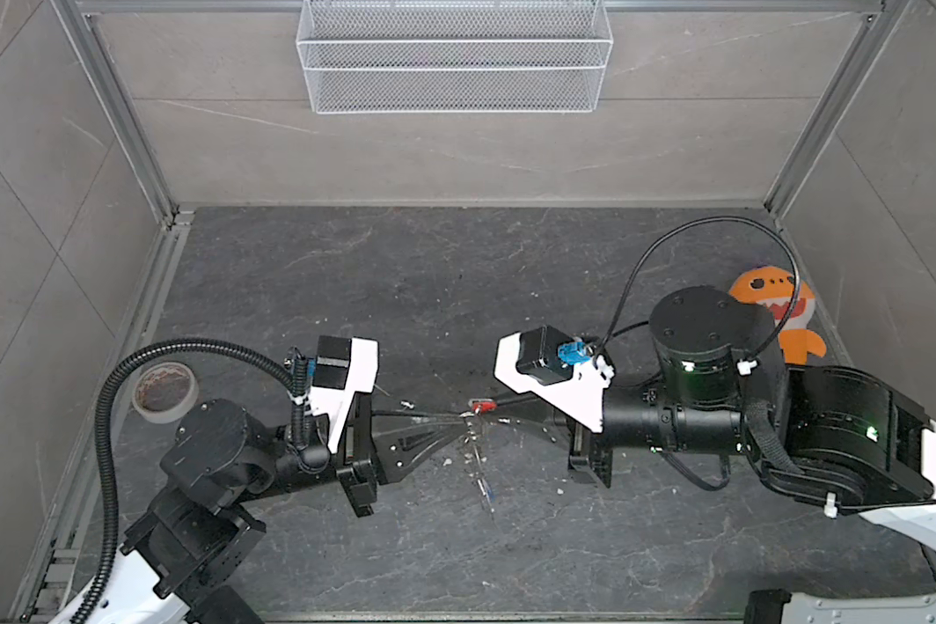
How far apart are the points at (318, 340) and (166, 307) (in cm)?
70.5
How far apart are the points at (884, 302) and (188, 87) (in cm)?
116.4
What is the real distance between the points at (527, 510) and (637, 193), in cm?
65.0
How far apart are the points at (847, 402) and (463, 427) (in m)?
0.280
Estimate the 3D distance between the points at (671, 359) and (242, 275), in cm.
89.1
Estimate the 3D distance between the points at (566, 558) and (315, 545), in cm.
32.7
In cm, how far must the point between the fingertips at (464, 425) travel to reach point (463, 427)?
0.4
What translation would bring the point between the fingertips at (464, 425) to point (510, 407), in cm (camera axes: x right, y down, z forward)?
3.5, -2.5, -4.0
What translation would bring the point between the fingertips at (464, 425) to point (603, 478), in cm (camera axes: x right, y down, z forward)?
10.1, 2.2, -6.8
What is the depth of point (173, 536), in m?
0.505
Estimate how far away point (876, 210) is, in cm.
100.3
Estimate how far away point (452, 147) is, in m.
1.164
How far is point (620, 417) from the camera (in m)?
0.458
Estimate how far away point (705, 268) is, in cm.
114.6
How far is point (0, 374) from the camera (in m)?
0.806
